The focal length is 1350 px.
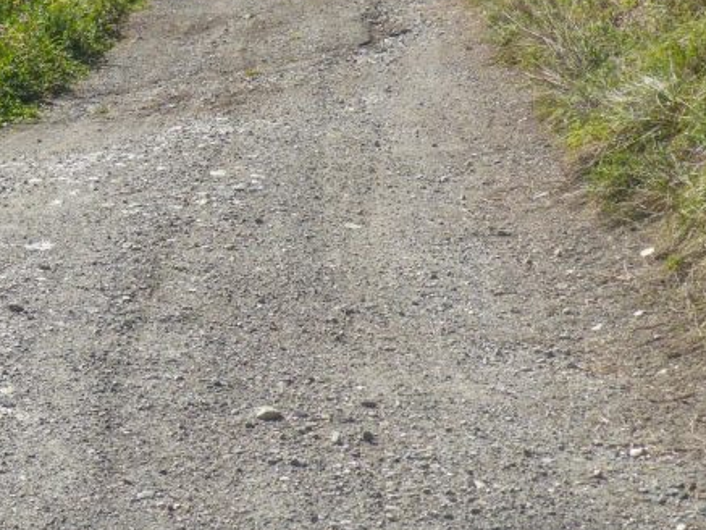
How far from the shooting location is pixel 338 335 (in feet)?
17.8

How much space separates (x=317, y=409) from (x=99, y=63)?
705 centimetres

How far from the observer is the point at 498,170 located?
7.66 meters

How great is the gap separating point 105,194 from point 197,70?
3703 mm

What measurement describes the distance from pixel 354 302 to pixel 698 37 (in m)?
3.02

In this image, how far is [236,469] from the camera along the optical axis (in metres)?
4.32

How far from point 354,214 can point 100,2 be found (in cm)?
657

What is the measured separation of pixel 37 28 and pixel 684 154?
6245mm

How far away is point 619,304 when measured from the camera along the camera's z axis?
18.8 feet

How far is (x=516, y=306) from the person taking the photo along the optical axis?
19.0 ft

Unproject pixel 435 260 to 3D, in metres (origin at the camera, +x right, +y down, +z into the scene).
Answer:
(0.38, -0.02, 6.30)

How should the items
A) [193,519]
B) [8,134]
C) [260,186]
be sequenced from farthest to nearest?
[8,134] → [260,186] → [193,519]

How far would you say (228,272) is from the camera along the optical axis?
6.08m

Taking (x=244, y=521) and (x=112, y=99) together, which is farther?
(x=112, y=99)

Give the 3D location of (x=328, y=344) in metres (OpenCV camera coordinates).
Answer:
(-0.10, 0.32, 5.34)

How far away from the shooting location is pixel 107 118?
9.35m

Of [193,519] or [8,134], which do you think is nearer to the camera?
[193,519]

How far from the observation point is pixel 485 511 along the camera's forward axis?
407cm

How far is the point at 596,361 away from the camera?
522 centimetres

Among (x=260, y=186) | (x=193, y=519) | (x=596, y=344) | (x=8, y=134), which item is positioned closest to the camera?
(x=193, y=519)

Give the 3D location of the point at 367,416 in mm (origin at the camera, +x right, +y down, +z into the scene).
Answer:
(49, 525, 4721)

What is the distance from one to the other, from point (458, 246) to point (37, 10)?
6303 millimetres
